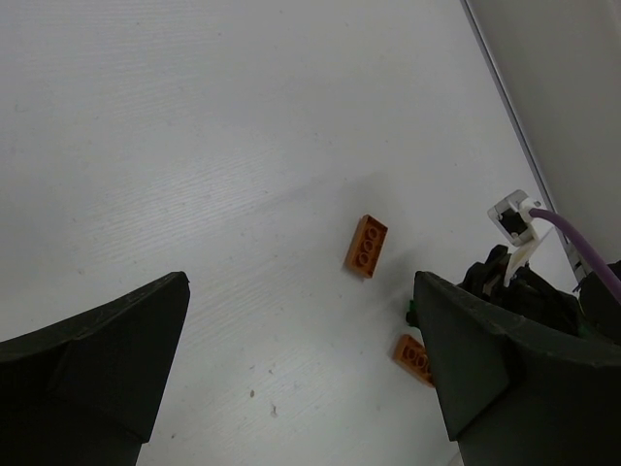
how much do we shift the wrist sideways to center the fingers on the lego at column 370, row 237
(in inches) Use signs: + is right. 2.7
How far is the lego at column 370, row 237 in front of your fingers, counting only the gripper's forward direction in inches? 7.2
